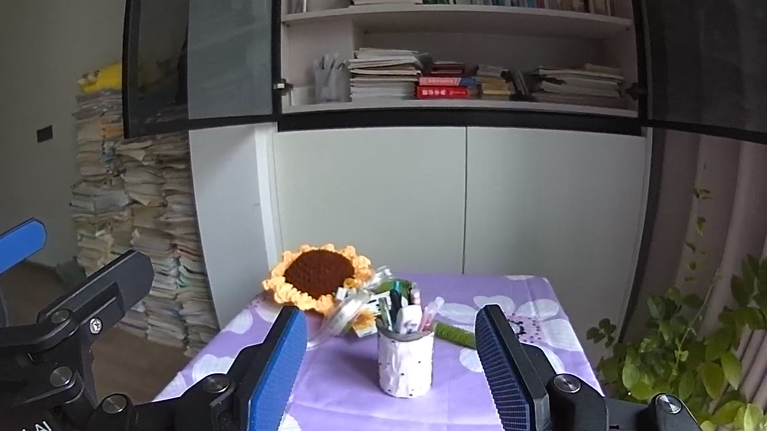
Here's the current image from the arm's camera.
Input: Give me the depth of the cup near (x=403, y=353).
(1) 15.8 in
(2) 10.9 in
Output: (1)
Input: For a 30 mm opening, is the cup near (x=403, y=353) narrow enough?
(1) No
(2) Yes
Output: (1)
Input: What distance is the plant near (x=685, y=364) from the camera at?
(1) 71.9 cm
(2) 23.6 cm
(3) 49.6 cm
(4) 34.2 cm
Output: (3)
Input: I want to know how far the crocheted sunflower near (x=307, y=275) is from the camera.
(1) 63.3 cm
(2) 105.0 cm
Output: (1)
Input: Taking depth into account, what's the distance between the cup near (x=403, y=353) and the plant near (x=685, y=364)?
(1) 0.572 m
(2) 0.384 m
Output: (1)
